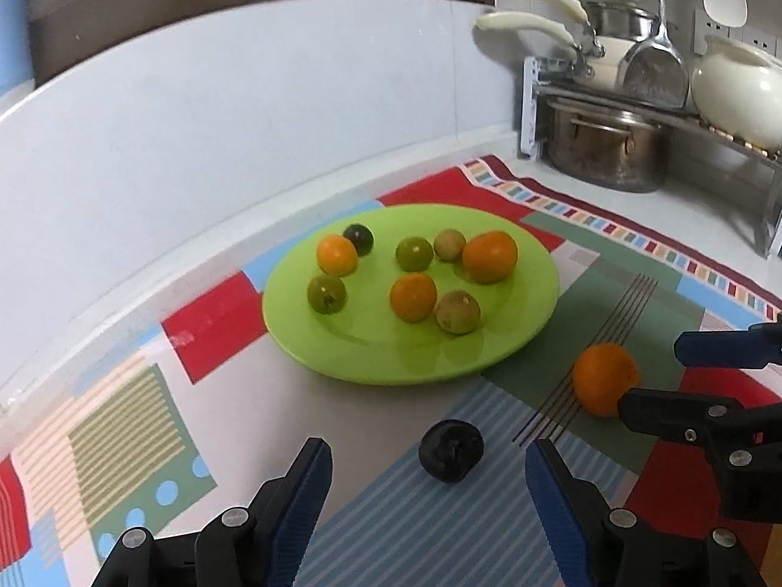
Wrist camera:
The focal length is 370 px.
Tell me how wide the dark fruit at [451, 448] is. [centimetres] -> 3 centimetres
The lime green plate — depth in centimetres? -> 23 centimetres
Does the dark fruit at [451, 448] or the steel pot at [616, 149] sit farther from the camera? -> The steel pot
